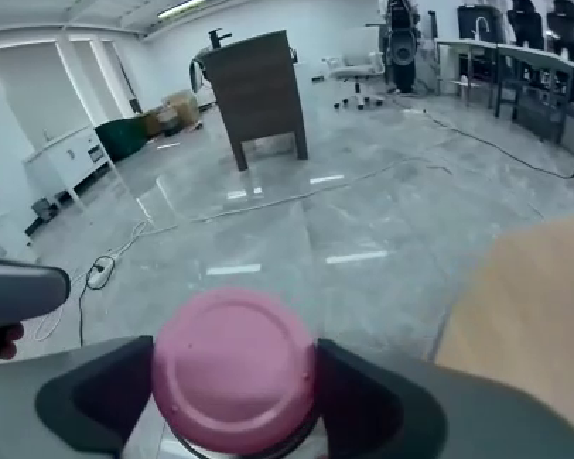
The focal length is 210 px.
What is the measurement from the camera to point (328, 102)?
2.58 metres

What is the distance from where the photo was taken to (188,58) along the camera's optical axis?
3.95 metres

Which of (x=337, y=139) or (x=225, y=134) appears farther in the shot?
(x=225, y=134)

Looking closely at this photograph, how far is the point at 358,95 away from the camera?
2.18 m

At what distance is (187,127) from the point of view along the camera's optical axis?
3016mm

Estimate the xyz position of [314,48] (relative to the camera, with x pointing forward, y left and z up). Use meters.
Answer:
(4.360, -0.885, 4.258)

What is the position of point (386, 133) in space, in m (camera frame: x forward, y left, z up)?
(1.517, -0.756, 0.695)

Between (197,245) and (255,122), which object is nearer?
(197,245)

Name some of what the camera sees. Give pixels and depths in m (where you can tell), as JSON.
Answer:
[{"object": "pink-lidded round container", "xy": [233, 369]}, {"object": "dark wooden cabinet", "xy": [258, 92], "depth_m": 1.038}]

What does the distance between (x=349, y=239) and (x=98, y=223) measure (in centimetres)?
163.2

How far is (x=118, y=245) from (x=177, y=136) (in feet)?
8.04

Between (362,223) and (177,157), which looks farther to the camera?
(177,157)

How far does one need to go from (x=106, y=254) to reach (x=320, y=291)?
3.563 feet

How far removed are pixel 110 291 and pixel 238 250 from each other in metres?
0.59

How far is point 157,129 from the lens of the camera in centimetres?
307.1

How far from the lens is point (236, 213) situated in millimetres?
990

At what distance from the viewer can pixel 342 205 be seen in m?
0.94

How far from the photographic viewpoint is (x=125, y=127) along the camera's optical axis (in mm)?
2388
